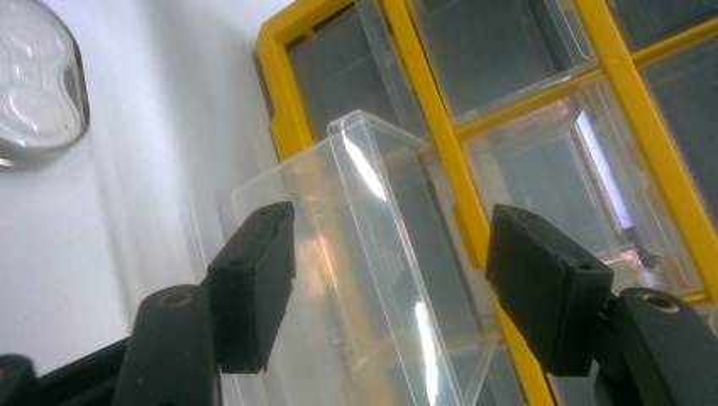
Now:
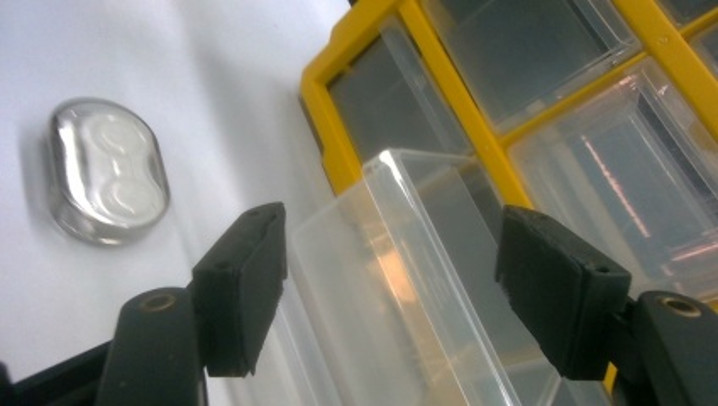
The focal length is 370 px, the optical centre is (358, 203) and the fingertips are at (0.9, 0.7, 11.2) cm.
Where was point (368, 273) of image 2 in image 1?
[307, 248]
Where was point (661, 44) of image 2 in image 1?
[614, 65]
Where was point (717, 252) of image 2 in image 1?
[622, 264]
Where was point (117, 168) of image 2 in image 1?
[19, 71]
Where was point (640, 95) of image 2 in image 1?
[591, 109]
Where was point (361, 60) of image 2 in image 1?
[326, 27]
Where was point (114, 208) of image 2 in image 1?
[8, 120]
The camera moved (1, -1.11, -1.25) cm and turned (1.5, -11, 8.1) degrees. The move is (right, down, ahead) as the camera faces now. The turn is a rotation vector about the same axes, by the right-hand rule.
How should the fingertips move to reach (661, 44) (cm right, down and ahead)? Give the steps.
Same point in image 1: (614, 65)
Lens distortion: small
Without the rotation = (614, 65) rotated by (-1.5, 11, -8.1) degrees = (705, 8)
Disparity in x = 705 - 661 = 44 px
Pixels from centre = 705 - 358 = 347 px
Depth = (focal length * move right - pixels from centre * move ahead) / disparity = (370 * 1 - 347 * (-1.25)) / 44 = (370 - (-433.75)) / 44 = 803.75 / 44 = 18.3 cm
Right of the camera ~ 15.2 cm
Down from the camera ~ -7.9 cm
Offset = (right, down, depth) - fingertips = (15.2, -7.9, 18.3) - (0.9, 0.7, 11.2) = (14.3, -8.6, 7.1) cm
If I closed now, would that point be between the fingertips? no
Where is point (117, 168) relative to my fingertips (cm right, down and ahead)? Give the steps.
Same point in image 1: (19, 71)
Lens distortion: small
Without the rotation = (19, 71) rotated by (-1.5, 11, -8.1) degrees = (121, 136)
Disparity in y = 136 - 168 = -32 px
Pixels from centre = 136 - 203 = -67 px
Depth = (focal length * move down - pixels from centre * move ahead) / disparity = (370 * (-1.11) - (-67) * (-1.25)) / (-32) = (-410.7 - 83.75) / (-32) = -494.45 / (-32) = 15.5 cm
Right of the camera = (x - centre x) * depth / focal length = (117 - 358) * 15.5 / 370 = -10.1 cm
Down from the camera = (y - centre y) * depth / focal length = (168 - 203) * 15.5 / 370 = -1.5 cm
Offset = (right, down, depth) - fingertips = (-10.1, -1.5, 15.5) - (0.9, 0.7, 11.2) = (-11.0, -2.2, 4.3) cm
If I closed now, would that point be between the fingertips? no
